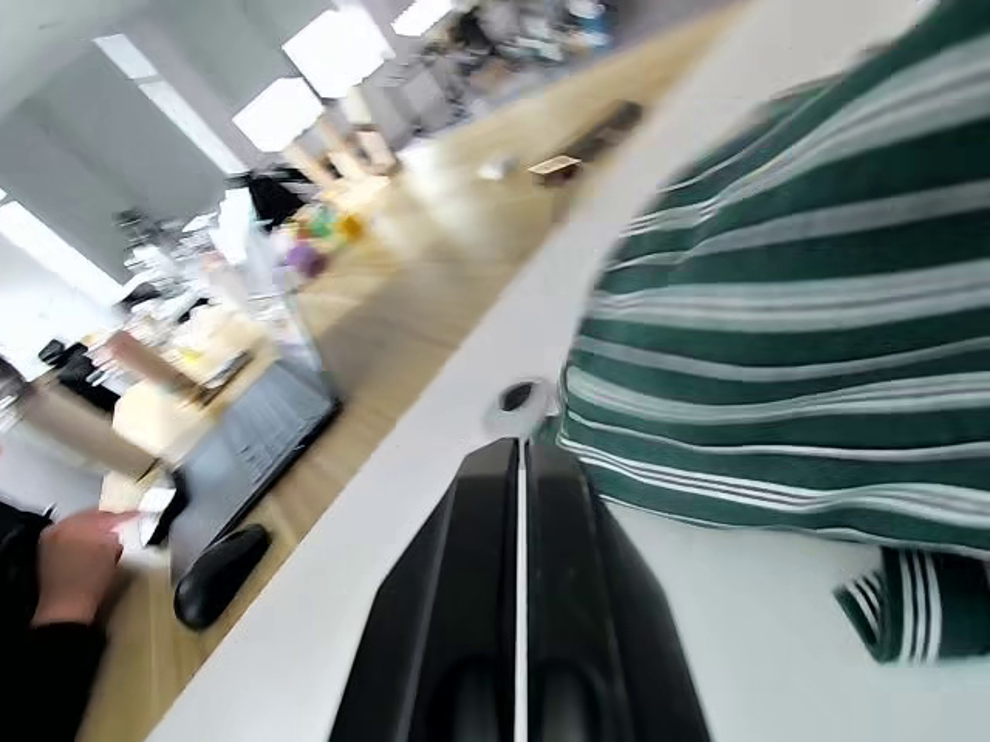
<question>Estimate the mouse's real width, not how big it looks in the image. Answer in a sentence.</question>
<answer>I'd say 4.8 cm.</answer>
